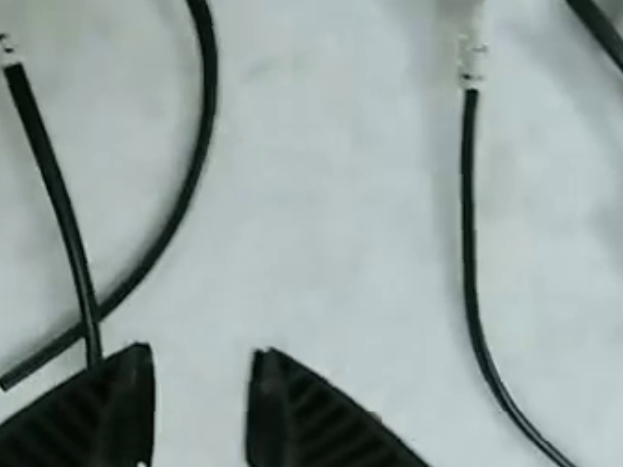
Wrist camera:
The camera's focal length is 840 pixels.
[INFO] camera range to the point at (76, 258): 0.209m
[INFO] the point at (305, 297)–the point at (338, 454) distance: 0.127m
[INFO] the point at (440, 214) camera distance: 0.248m
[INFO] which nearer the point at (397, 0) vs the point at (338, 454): the point at (338, 454)
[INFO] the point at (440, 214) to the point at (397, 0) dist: 0.061m
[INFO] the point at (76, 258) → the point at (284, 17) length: 0.088m
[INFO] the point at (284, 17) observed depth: 0.235m
